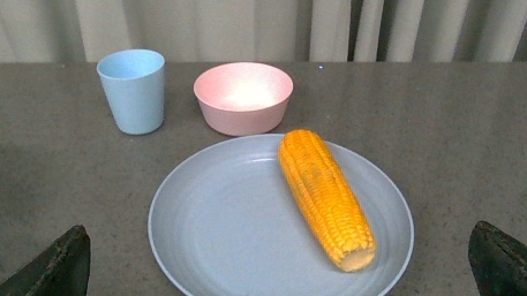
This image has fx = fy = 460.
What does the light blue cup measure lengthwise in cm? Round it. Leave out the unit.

10

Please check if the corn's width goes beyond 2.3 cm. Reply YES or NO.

YES

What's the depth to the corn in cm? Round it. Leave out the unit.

38

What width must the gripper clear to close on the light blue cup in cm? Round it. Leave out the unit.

7

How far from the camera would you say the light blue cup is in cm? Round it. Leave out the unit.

54

